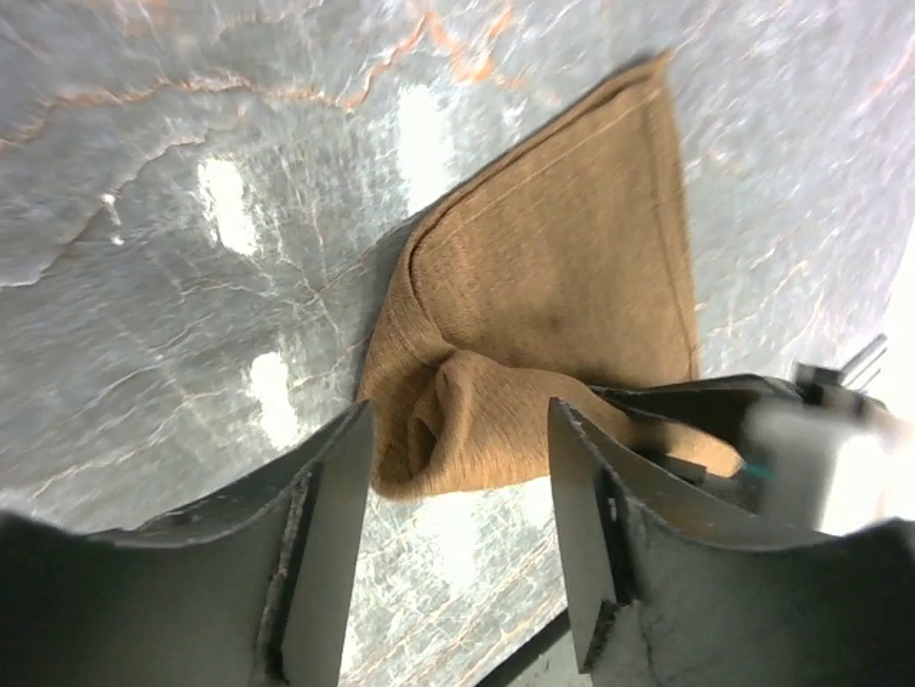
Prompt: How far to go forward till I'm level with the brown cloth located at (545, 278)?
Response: 89mm.

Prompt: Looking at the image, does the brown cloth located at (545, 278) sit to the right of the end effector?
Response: Yes.

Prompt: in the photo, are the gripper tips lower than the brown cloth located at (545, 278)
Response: Yes.

